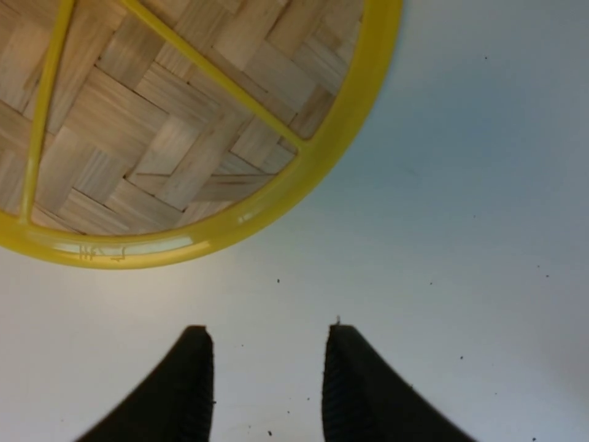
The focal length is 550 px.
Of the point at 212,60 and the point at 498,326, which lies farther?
the point at 498,326

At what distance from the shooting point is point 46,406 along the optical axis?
0.775 ft

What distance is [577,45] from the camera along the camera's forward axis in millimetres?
231

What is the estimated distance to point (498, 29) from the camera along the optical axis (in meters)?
0.226

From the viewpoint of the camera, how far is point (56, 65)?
0.186 meters

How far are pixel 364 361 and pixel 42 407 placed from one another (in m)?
0.194

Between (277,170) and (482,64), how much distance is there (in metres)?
0.093

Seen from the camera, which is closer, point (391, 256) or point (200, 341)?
point (200, 341)

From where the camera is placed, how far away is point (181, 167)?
0.205 m

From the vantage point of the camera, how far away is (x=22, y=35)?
183 mm

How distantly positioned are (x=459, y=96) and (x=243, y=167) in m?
0.093

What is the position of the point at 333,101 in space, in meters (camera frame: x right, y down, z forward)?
(0.015, -0.045, 0.211)

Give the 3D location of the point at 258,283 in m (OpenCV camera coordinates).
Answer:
(-0.015, 0.027, 0.235)

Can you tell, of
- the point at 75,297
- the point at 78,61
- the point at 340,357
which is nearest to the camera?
the point at 340,357

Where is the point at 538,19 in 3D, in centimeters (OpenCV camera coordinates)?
(9.6, -7.9, 22.7)

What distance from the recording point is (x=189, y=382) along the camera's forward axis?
88mm

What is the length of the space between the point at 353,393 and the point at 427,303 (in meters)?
0.163

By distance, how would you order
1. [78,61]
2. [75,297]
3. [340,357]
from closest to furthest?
[340,357]
[78,61]
[75,297]

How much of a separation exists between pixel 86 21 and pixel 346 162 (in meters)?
0.110

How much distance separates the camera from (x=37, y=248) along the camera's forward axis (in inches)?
8.31

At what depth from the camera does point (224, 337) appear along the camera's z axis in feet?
0.783

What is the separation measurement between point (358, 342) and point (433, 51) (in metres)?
0.155

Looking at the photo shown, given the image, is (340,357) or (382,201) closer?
(340,357)
